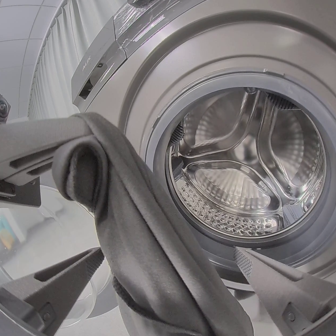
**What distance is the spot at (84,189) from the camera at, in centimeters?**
5.6

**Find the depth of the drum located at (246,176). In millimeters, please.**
440

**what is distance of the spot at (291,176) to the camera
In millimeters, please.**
354

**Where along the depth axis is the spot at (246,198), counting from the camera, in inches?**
17.9

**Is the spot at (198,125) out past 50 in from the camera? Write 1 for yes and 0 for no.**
0

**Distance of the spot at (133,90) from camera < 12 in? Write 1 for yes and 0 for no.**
1

